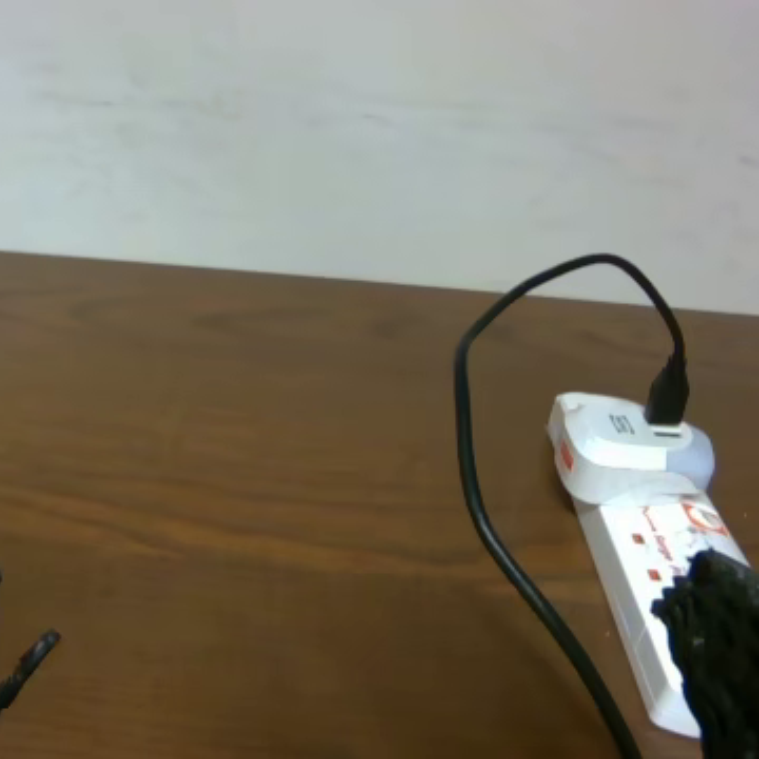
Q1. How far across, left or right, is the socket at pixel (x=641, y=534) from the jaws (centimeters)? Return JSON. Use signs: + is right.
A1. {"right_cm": 14.9}

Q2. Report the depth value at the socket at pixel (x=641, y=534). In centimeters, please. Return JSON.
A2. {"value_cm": 31.5}

